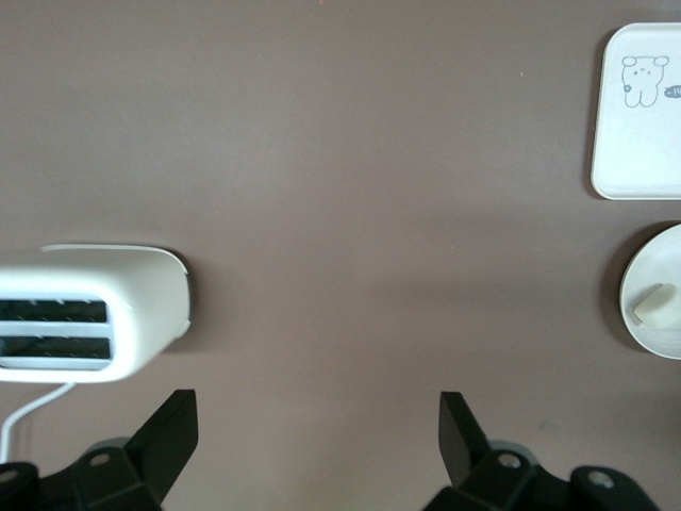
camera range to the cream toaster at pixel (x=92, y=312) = 46.5 cm.
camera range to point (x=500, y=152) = 55.9 cm.
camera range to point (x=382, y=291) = 59.3 cm.
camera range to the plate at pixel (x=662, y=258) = 58.3 cm.
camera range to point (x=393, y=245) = 58.1 cm.
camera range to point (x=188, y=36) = 53.2 cm.
